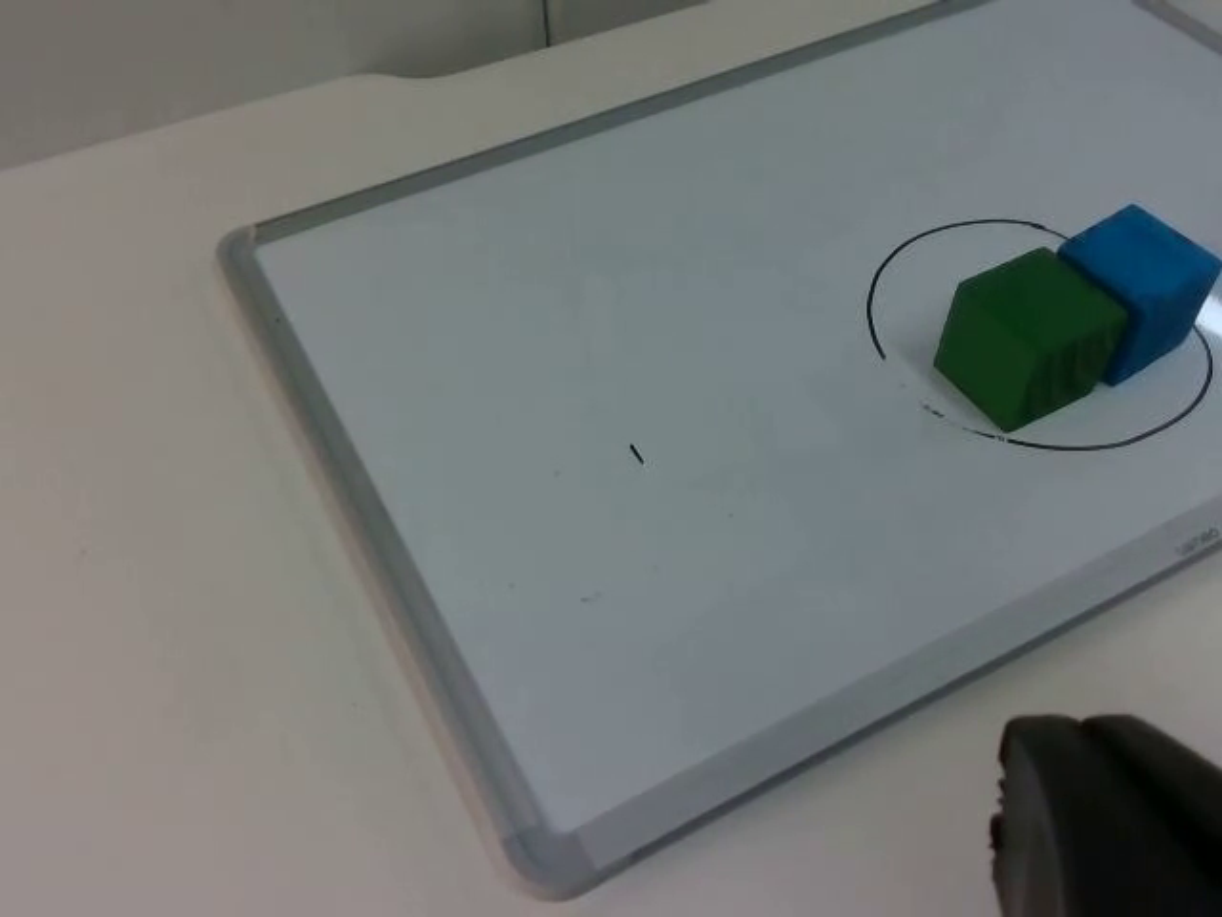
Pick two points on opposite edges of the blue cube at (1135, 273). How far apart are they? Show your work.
Actual size ~ 6.5 cm
Edge pixels: (1104, 220), (1177, 345)
Size in pixels = sqrt((1177 - 1104)**2 + (345 - 220)**2) = 145 px
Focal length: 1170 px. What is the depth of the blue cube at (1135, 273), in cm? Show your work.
Depth = focal length * actual size / size in pixels = 1170 * 6.5 / 145 = 52.4 cm
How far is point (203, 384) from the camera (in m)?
0.55
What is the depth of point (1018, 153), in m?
0.64
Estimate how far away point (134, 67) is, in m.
0.67
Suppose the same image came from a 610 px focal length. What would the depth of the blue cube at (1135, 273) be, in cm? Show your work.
Depth = focal length * actual size / size in pixels = 610 * 6.5 / 145 = 27.3 cm
